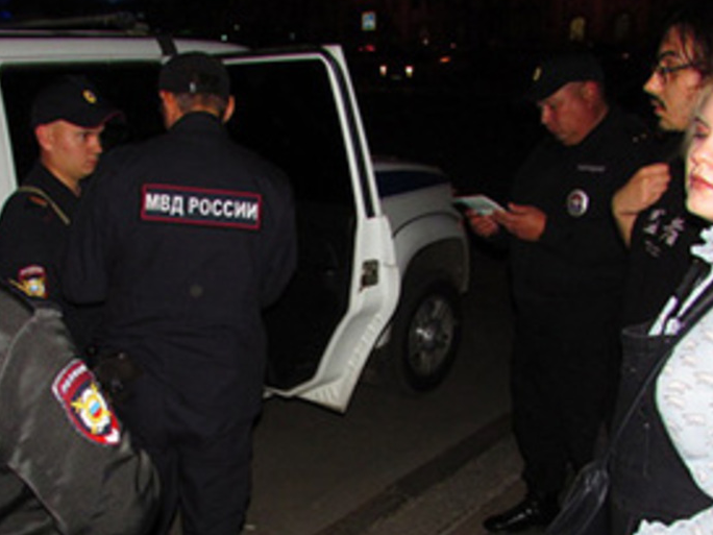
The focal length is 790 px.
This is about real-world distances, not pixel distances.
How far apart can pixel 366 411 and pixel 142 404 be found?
257 centimetres

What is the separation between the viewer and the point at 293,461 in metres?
4.33

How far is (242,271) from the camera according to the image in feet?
8.60

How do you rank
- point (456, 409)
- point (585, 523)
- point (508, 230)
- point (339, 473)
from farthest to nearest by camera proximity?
1. point (456, 409)
2. point (339, 473)
3. point (508, 230)
4. point (585, 523)

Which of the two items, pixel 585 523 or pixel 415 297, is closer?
pixel 585 523

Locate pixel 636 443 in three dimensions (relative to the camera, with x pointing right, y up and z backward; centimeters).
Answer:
(58, -37, -172)

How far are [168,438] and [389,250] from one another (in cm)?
167

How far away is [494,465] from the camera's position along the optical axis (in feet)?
14.2

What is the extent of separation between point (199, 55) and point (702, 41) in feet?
5.23

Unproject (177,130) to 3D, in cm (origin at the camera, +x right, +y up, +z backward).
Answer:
(-61, 46, -261)

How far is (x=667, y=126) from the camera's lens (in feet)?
8.90

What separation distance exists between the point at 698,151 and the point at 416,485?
283 centimetres

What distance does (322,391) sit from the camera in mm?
4083

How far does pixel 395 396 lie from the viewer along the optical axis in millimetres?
5211

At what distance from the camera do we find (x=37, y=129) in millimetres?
3003

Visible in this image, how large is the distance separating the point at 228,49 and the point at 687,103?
242 centimetres

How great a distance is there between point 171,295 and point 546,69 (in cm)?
180

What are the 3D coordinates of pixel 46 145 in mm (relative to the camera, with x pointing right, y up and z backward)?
(-1228, 484, -3005)

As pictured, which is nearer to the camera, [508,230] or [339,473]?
[508,230]

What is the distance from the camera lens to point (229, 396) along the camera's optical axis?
263 cm

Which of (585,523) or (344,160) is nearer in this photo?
(585,523)

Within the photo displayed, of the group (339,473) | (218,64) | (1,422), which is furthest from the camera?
(339,473)

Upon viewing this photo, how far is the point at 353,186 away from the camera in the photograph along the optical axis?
3833 millimetres
